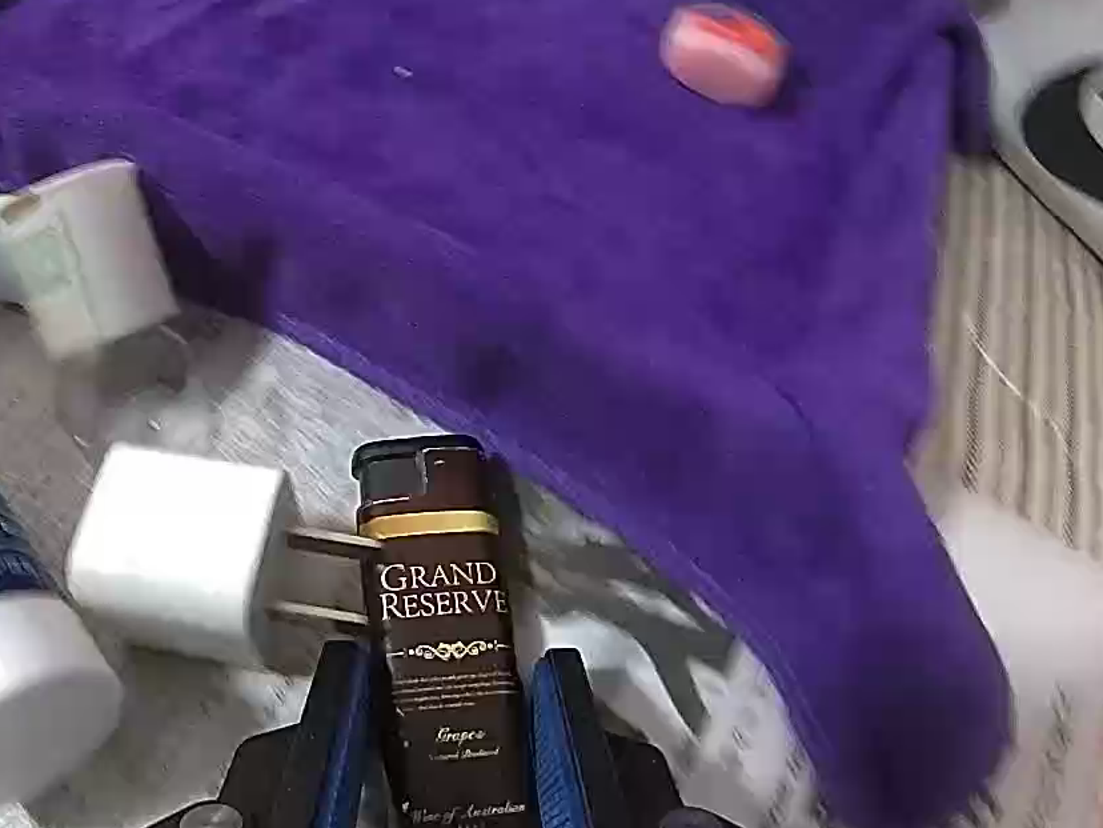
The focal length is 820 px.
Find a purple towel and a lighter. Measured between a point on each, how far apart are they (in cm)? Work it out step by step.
Purple towel: pixel (461, 115), depth ≈ 19.7 cm
Lighter: pixel (454, 688), depth ≈ 11.4 cm
Offset in the image plane ≈ 12.1 cm
Depth offset = 19.7 - 11.4 = 8.3 cm
Distance = sqrt(offset in the image plane^2 + depth offset^2) = sqrt(12.1^2 + 8.3^2) = 14.7 cm
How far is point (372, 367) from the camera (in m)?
0.15
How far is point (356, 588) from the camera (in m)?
0.13
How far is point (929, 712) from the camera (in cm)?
10.2
